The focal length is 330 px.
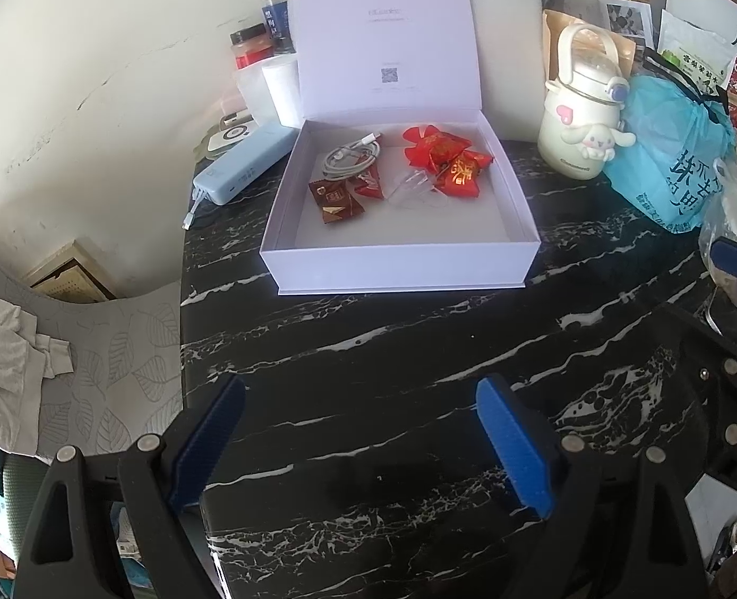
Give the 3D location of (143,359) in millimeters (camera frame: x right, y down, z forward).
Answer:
(-495, 139, 587)

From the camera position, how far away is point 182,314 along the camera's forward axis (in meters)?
0.298

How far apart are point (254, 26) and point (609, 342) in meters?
0.638

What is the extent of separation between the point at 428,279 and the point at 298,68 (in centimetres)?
31.4

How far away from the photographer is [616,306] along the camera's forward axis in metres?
0.248

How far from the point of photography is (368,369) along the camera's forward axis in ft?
0.822

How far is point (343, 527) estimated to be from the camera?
188 mm

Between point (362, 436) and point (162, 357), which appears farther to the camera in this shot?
point (162, 357)

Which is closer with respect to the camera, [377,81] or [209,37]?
[377,81]

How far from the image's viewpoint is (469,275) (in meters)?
0.260

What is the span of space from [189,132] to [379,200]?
448 millimetres

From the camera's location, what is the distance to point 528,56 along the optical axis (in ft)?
0.982

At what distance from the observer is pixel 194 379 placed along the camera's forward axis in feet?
0.846

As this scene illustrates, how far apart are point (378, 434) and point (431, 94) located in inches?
14.48

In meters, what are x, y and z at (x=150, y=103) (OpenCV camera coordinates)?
(-0.405, -0.356, 0.421)

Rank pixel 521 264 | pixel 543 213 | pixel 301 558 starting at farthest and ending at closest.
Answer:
pixel 543 213 > pixel 521 264 > pixel 301 558

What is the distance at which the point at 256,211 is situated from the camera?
1.189 ft
